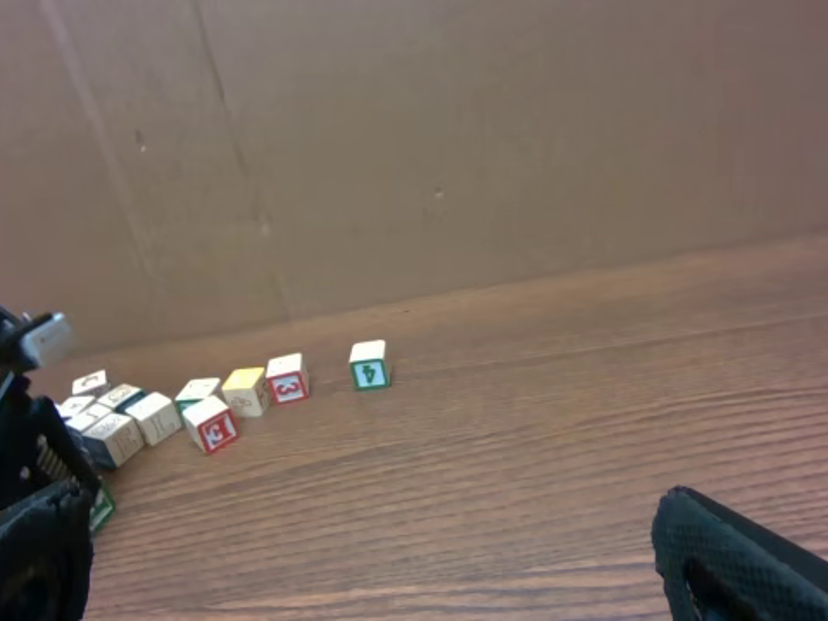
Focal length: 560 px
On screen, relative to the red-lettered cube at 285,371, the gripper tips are lower.
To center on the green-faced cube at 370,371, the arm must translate left.
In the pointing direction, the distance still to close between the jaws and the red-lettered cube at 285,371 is 0.342 meters.
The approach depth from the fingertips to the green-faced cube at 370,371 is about 0.340 meters.
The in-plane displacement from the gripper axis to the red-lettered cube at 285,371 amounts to 0.089 meters left and 0.178 meters down.
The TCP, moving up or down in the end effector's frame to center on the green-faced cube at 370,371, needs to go 0.176 meters down.
